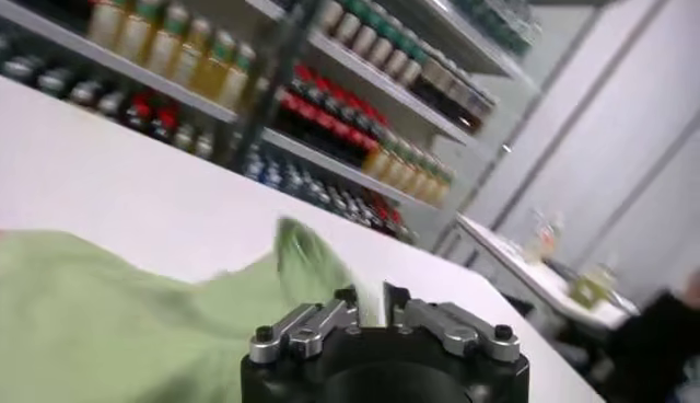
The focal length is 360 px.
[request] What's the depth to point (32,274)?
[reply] 231 millimeters
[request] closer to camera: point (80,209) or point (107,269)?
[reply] point (107,269)
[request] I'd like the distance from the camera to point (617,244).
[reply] 3288 millimeters
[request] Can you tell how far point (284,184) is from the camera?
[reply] 1382 millimeters
